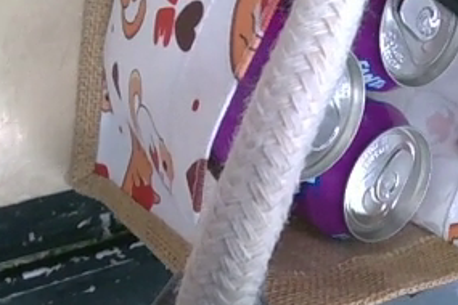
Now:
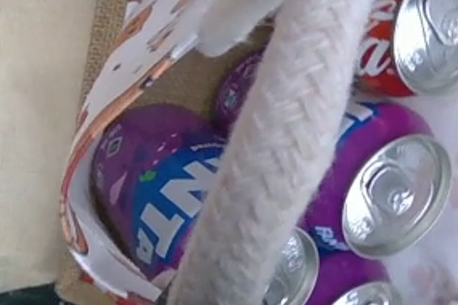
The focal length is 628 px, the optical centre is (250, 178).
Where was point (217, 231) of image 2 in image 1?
moved
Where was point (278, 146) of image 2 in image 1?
moved
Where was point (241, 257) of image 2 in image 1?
moved
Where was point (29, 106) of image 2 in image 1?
out of view
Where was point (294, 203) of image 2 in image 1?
moved
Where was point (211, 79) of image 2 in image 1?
out of view
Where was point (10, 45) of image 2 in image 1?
out of view
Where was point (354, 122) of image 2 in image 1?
out of view
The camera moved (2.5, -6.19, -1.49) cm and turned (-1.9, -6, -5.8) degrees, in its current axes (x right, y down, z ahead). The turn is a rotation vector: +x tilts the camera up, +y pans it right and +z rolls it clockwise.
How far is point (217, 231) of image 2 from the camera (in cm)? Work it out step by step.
Same point in image 1: it moved, so can't triangulate
Estimated depth ≈ 7.5 cm
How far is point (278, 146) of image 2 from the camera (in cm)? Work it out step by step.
Same point in image 1: it moved, so can't triangulate
Estimated depth ≈ 7.2 cm
